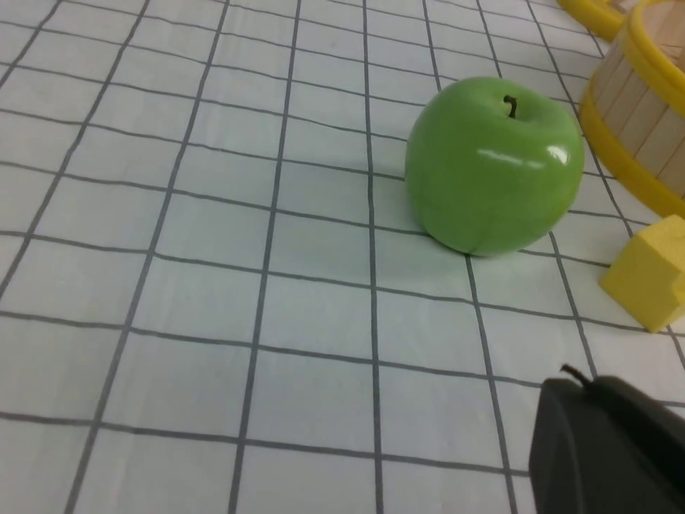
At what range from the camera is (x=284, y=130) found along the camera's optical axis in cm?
34.9

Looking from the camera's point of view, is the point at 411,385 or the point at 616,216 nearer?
the point at 411,385

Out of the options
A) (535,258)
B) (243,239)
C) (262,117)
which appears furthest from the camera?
(262,117)

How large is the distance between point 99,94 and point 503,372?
0.243 meters

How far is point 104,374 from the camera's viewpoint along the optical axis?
0.223 metres

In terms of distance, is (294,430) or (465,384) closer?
(294,430)

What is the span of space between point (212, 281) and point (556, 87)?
308mm

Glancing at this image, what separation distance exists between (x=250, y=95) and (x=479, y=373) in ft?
0.669

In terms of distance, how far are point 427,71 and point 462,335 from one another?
22.3 cm

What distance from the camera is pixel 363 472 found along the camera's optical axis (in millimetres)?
219

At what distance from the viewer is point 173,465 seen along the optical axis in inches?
8.11

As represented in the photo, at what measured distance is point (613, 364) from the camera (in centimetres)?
28.2

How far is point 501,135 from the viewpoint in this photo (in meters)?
0.266

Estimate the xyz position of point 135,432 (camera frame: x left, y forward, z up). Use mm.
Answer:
(68, 211, -58)

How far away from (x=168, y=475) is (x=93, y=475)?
2.2 centimetres

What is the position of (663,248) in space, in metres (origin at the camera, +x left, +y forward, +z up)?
(-0.142, 0.290, 0.004)

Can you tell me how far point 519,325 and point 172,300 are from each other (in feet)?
0.488

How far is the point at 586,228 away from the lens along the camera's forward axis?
1.141 feet

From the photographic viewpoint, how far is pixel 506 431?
9.62 inches

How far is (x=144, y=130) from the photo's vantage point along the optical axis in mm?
323

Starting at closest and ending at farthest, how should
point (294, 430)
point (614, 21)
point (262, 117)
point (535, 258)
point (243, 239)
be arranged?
point (294, 430), point (243, 239), point (535, 258), point (262, 117), point (614, 21)

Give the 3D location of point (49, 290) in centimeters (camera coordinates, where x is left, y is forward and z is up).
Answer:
(11.1, 24.3, -1.3)
